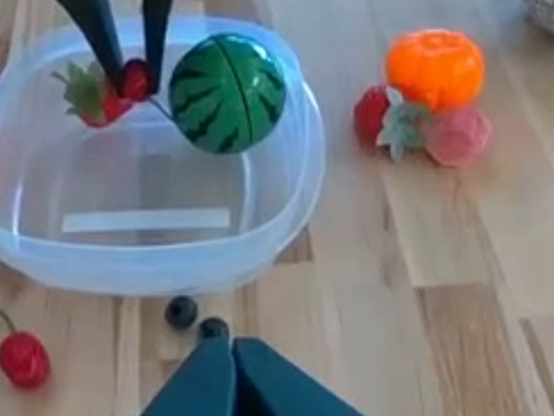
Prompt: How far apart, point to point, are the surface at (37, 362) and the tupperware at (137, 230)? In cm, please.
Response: 9.4 centimeters

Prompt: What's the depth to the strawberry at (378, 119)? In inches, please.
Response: 16.7 inches

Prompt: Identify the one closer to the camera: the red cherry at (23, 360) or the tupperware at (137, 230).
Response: The red cherry

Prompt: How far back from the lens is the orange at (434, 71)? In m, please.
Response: 0.421 meters

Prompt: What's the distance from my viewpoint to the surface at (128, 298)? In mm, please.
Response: 357 millimeters

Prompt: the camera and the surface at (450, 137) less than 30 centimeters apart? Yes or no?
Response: No

